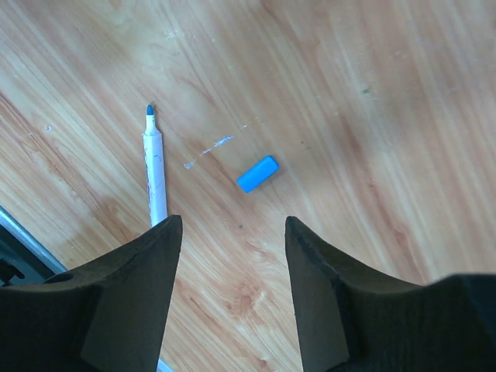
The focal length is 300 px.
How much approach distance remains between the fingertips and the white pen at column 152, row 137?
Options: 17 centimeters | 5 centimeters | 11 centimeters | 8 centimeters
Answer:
8 centimeters
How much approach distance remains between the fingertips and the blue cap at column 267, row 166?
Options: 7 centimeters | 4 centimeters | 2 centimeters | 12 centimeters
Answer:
7 centimeters
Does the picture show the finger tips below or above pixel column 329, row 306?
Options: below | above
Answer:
above
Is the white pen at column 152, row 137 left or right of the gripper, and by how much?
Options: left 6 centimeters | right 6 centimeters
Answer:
left 6 centimeters
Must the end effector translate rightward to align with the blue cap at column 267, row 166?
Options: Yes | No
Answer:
Yes
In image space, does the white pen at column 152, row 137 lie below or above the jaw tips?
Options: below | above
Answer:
above
